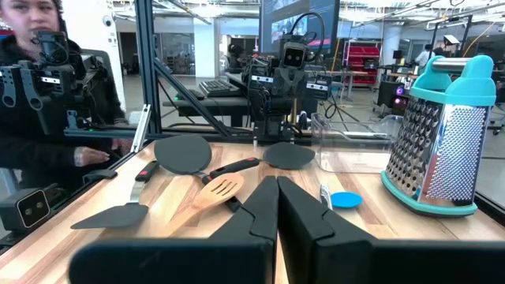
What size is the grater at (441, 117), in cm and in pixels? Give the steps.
True span ≈ 25.9 cm
Opposite edges: (425, 214), (452, 59)
Apparent span = √((452 - 425)² + (214 - 59)²) = 157 px
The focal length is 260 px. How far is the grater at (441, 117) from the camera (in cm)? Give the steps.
Distance = focal length × true span / apparent span = 260 × 25.9 / 157 = 42.9 cm
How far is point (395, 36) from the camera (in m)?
4.772
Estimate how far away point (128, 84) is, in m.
4.569
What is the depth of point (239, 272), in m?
0.035
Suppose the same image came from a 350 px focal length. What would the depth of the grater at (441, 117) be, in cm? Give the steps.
Distance = focal length × true span / apparent span = 350 × 25.9 / 157 = 57.7 cm
